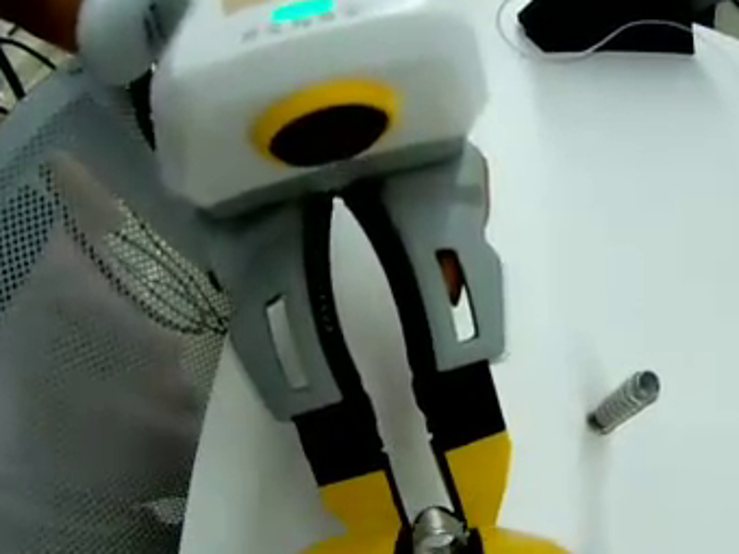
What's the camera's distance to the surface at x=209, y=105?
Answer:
6.8 centimeters
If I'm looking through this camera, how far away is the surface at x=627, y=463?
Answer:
19.2 centimeters
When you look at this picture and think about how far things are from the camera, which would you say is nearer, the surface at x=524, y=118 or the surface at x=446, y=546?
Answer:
the surface at x=446, y=546
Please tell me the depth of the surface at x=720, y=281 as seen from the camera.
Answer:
24.3 centimeters
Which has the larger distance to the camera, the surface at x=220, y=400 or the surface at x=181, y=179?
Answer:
the surface at x=220, y=400
